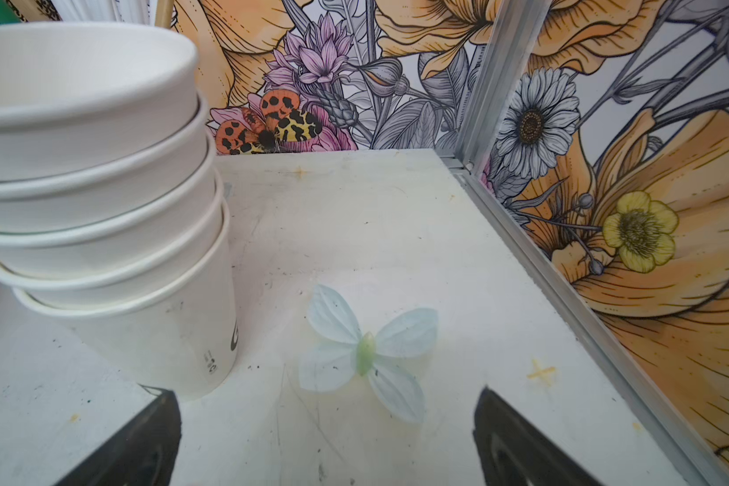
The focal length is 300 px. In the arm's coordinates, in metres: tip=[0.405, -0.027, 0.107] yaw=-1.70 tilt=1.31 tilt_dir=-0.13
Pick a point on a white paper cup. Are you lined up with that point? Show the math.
White paper cup: pixel (168, 336)
Where the gripper would land if lowered straight down: (326, 483)
Gap right in the picture ≈ -0.076 m
Gap up in the picture ≈ 0.037 m
Picture right, in the arm's axes = (cos(yaw), sin(yaw)) = (cos(-1.70), sin(-1.70)) = (-0.129, -0.992)
Picture up, in the arm's axes = (-sin(yaw), cos(yaw)) = (0.992, -0.129)
Move = gap right × picture right + gap up × picture up = -0.076 × (-0.129, -0.992) + 0.037 × (0.992, -0.129) = (0.047, 0.071) m
Target = tip + move = (0.405, -0.027) + (0.047, 0.071) = (0.452, 0.044) m
Distance to move = √(0.047² + 0.071²) = 0.085 m
Lined up (within 0.02 m)? 0.085 ≥ 0.02, so no
